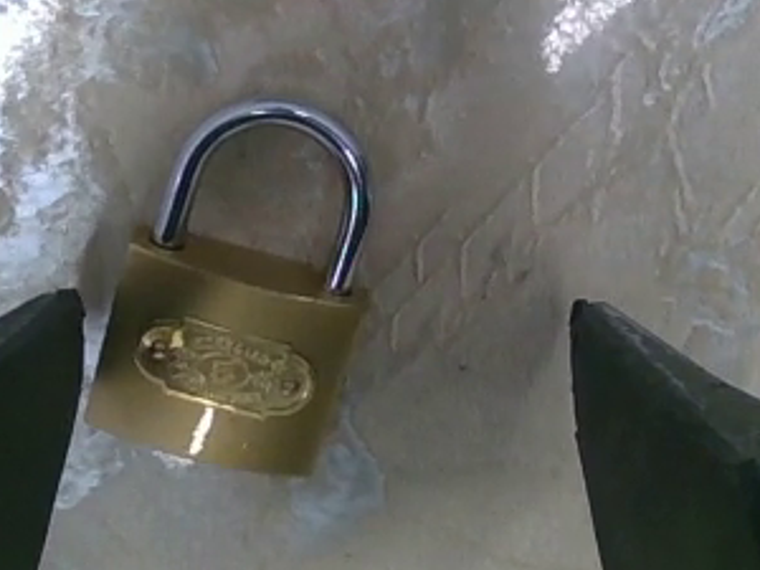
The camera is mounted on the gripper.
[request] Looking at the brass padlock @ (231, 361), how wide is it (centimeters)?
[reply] 3.6 cm.
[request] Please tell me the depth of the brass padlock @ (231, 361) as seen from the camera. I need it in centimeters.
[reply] 14.8 cm.
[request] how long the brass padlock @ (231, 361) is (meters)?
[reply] 0.056 m.
